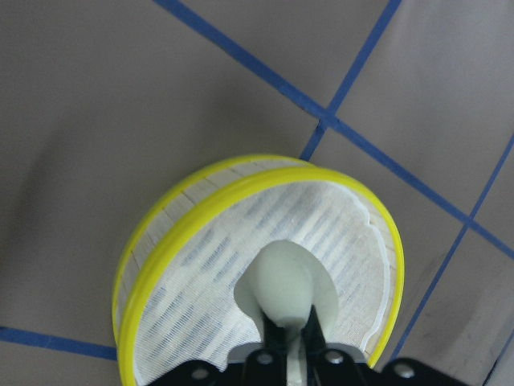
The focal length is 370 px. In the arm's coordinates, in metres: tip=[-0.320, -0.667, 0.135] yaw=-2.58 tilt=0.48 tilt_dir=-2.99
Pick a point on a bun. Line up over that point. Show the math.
Bun: at (283, 280)
Where the gripper would land: (207, 237)
Gap right in the image ≈ -0.002 m
Gap up in the image ≈ 0.023 m (measured in the arm's xy plane; from this camera angle, the point appears below the landing spot)
Image right, in the arm's axes = (cos(yaw), sin(yaw)) = (cos(-2.58), sin(-2.58)) = (-0.846, -0.533)
Image up, in the arm's axes = (-sin(yaw), cos(yaw)) = (0.533, -0.846)
Move = gap right × image right + gap up × image up = -0.002 × (-0.846, -0.533) + 0.023 × (0.533, -0.846) = (0.014, -0.018) m
New position = tip + move = (-0.320, -0.667) + (0.014, -0.018) = (-0.306, -0.685) m
Distance to move = √(0.014² + (-0.018)²) = 0.023 m
Lined up before the move (within 0.02 m)? 0.023 ≥ 0.02, so no
